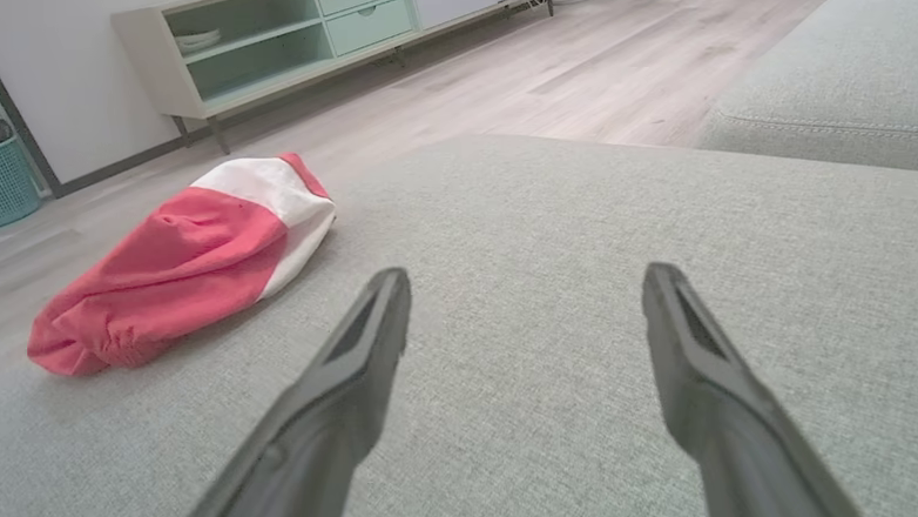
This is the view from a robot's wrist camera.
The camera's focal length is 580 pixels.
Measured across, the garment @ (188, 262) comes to 6.9cm.
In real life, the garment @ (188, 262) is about 19.1cm long.
